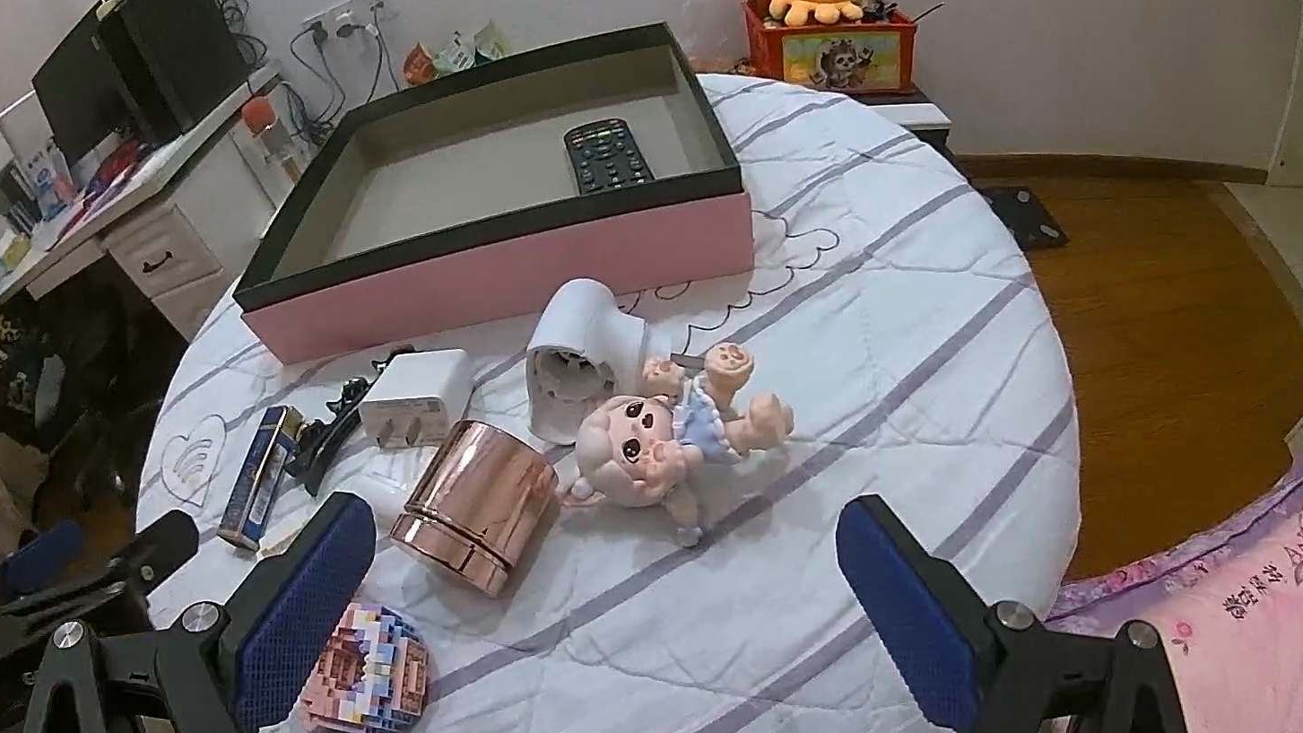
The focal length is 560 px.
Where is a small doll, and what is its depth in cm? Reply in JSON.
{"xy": [639, 447], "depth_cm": 18.3}
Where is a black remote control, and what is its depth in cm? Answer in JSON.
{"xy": [604, 155], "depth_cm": 33.1}
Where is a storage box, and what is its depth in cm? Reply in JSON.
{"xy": [440, 212], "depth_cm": 36.5}
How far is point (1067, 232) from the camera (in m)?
1.105
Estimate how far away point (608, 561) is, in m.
0.188
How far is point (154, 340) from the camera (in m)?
1.625
